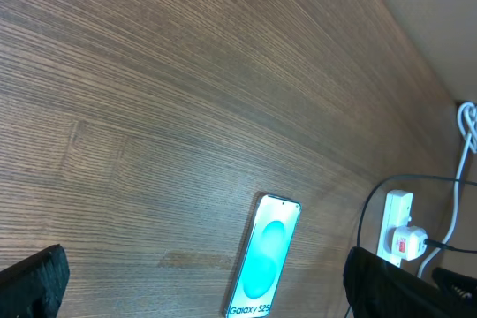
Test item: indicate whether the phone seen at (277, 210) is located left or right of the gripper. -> right
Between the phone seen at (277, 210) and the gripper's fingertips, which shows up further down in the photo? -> the gripper's fingertips
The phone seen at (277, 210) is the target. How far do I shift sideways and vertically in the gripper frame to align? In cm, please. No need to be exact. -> 8 centimeters right and 12 centimeters down
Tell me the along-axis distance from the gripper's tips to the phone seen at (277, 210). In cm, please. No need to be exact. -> 20 centimeters
